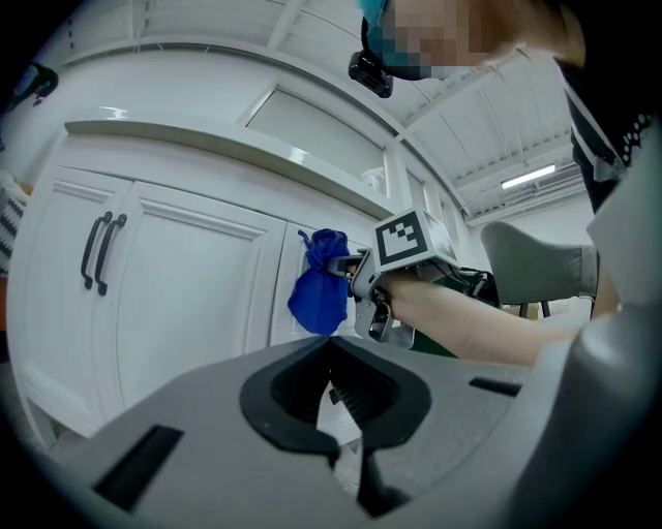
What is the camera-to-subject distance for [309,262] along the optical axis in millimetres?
267

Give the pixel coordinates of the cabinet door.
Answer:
[181,290]

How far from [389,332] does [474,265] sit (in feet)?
14.913

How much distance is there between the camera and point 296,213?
285 millimetres

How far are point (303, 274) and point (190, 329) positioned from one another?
0.196 meters

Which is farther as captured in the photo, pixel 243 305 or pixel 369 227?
pixel 369 227

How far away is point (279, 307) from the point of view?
240 millimetres

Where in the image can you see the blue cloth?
[319,286]

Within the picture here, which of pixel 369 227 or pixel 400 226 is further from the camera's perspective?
pixel 369 227

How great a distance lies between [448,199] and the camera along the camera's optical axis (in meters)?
2.696

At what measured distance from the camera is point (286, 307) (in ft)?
0.805

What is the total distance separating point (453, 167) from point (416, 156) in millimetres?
928

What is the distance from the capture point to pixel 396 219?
161 mm

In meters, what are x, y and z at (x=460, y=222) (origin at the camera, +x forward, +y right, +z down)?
(2.870, 3.010, -0.876)

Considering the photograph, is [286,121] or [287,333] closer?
[287,333]

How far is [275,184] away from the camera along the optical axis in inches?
10.70

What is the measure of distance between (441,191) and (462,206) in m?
1.062

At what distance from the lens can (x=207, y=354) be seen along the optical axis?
0.172m

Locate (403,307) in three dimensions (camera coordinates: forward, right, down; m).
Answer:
(0.158, 0.083, 0.051)
